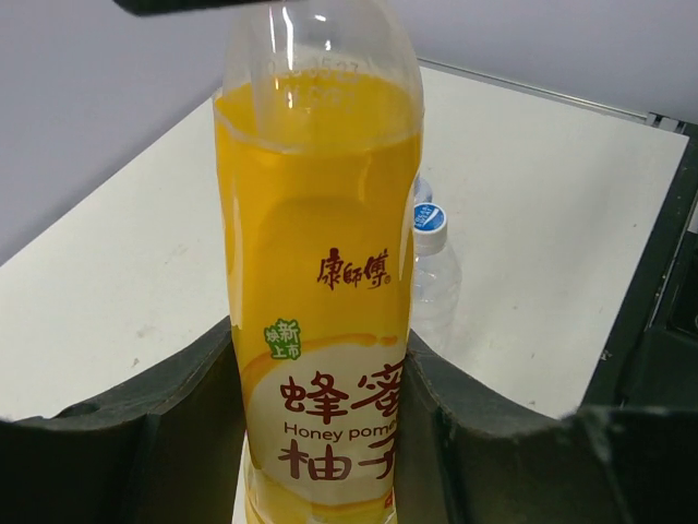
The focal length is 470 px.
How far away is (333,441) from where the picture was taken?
0.10 metres

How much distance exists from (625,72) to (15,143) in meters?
0.86

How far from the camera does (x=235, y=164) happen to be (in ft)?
0.28

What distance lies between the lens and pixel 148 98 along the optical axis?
2.393 ft

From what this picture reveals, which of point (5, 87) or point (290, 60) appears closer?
point (290, 60)

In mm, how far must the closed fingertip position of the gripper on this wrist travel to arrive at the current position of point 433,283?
225

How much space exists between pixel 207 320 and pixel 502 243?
0.36 m

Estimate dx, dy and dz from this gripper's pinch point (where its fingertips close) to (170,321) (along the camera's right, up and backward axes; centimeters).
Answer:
(-20.2, -5.2, -40.2)

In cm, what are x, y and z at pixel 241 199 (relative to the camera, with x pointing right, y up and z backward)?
(-2.0, 1.1, -8.5)

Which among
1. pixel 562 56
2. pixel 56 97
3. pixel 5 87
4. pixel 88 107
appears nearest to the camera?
pixel 5 87

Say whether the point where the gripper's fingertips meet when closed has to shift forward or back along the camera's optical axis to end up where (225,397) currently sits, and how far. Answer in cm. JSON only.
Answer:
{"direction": "back", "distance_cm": 4.4}

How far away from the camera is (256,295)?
91mm

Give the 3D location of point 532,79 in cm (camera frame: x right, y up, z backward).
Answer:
(30.8, 30.7, -80.2)

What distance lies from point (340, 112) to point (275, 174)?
1.5 cm

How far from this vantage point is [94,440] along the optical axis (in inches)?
1.91

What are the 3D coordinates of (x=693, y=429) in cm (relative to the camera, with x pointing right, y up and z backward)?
(2.5, -1.2, -3.4)

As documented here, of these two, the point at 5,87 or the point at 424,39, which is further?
the point at 424,39

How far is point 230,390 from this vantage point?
0.362 feet

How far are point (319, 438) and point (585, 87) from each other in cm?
82.7

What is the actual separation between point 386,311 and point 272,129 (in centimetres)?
4.1

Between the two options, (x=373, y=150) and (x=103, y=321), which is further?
(x=103, y=321)

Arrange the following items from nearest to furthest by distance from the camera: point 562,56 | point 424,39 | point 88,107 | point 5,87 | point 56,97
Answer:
point 5,87, point 56,97, point 88,107, point 562,56, point 424,39

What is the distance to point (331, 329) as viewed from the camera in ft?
0.30

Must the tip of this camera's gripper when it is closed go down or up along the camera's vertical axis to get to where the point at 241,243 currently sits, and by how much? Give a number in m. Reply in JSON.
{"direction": "up", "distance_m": 0.022}

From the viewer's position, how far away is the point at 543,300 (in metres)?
0.53

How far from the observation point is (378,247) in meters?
0.09

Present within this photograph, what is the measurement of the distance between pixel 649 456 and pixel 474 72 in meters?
0.88
